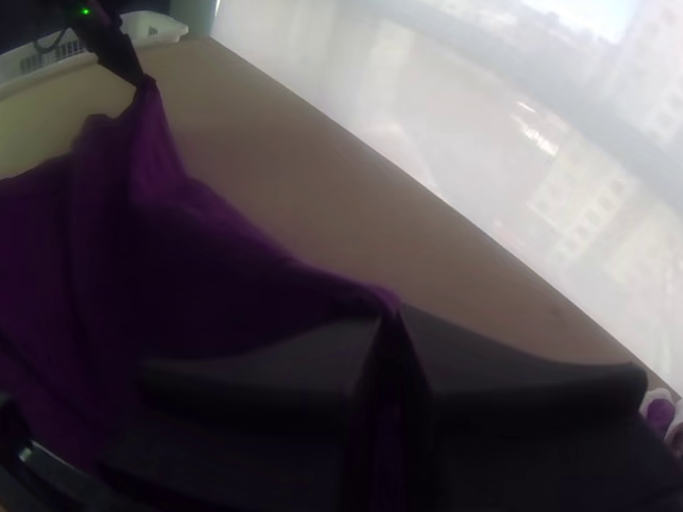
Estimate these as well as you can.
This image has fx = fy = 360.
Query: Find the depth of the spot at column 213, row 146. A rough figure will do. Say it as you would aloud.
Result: Forty-four centimetres
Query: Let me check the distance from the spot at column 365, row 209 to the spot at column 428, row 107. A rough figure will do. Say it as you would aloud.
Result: Thirty-seven centimetres
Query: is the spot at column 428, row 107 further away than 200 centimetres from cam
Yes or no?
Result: No
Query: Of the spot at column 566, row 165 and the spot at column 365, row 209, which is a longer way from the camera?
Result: The spot at column 566, row 165
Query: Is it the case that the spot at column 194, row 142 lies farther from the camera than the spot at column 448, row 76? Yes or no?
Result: No
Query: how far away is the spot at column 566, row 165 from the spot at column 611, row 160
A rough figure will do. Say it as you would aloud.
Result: Eight centimetres
